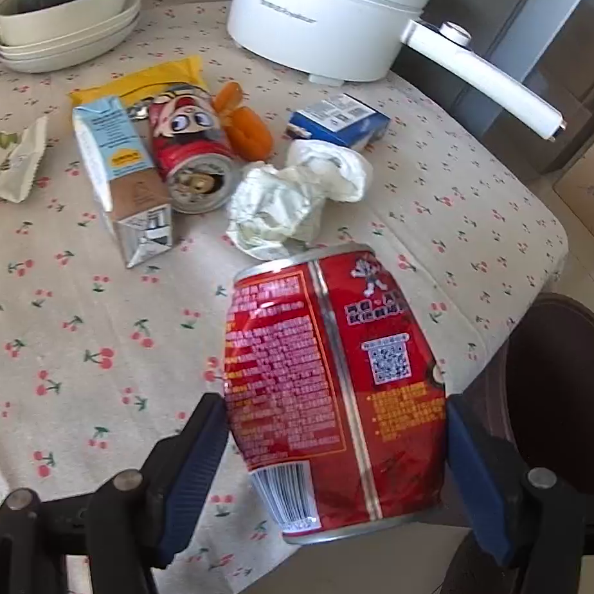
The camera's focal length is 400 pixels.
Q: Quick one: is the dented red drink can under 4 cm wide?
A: no
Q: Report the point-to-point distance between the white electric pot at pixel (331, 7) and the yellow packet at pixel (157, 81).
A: roughly 18.6 cm
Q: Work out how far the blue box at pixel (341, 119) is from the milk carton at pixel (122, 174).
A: roughly 19.9 cm
